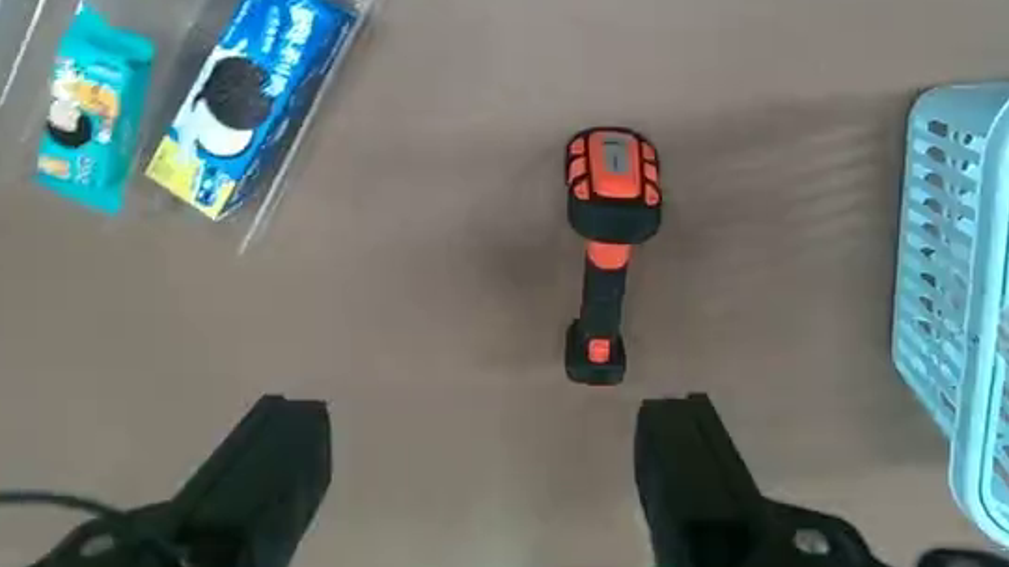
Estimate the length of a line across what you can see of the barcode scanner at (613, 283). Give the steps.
Actual size: about 20.1 cm
Opposite edges: (613, 127), (613, 383)
Apparent size = 383 - 127 = 256 px
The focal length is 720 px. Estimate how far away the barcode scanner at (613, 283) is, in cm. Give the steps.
Depth = focal length * actual size / apparent size = 720 * 20.1 / 256 = 56.5 cm
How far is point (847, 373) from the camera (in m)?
0.64
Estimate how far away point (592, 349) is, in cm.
55.7
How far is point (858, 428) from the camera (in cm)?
64.9
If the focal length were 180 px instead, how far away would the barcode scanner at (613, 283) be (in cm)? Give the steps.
Depth = focal length * actual size / apparent size = 180 * 20.1 / 256 = 14.1 cm
